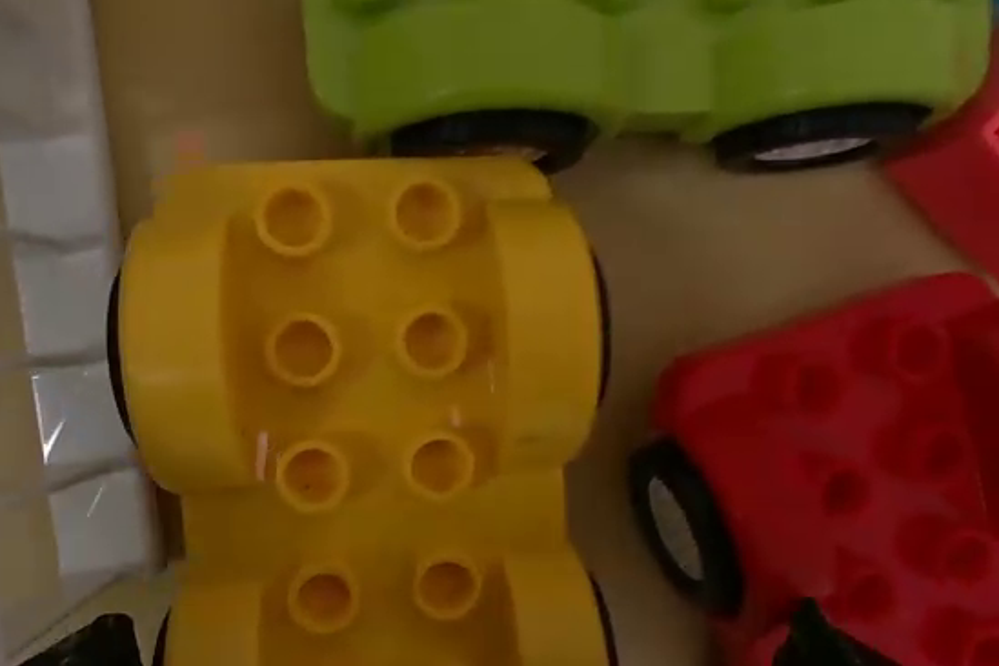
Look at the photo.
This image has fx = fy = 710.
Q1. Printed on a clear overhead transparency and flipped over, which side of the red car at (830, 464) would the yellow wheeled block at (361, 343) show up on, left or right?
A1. right

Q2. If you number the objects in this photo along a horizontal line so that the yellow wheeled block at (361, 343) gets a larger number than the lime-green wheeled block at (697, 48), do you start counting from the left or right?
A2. right

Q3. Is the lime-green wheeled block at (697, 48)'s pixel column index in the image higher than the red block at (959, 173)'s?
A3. no

